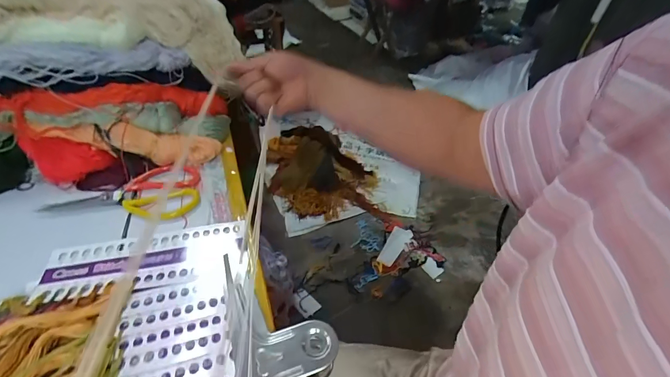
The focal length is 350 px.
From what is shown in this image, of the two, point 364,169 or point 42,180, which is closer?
point 42,180

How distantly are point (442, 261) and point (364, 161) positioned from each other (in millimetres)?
536

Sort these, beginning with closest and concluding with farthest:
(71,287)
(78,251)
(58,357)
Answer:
(58,357)
(71,287)
(78,251)

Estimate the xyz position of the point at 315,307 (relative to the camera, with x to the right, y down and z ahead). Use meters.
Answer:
(-0.060, 0.358, 1.039)

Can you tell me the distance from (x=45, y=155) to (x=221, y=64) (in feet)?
0.994

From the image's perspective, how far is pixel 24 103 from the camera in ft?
1.607

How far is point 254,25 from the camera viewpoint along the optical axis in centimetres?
157.1

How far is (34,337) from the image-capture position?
34.9 centimetres

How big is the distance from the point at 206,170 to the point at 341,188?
2.811 feet

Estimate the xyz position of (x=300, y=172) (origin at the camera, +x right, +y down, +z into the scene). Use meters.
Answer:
(-0.145, -0.069, 1.461)

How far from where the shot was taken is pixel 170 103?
0.567m

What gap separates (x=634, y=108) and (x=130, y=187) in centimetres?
58.5

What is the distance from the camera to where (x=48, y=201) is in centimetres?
51.1

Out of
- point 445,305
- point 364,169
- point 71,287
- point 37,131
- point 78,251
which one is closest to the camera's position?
point 71,287

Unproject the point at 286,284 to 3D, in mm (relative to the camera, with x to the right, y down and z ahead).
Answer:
(-122, 240, 865)

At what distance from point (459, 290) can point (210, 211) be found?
33.66 inches

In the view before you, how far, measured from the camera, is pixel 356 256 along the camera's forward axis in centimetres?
117.7

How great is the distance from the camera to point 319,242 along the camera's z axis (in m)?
1.213

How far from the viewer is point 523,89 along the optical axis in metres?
1.422

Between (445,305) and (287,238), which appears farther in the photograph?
(287,238)

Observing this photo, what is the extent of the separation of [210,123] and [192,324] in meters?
0.337

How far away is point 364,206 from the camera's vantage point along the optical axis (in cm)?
132.3

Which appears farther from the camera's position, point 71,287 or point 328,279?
point 328,279
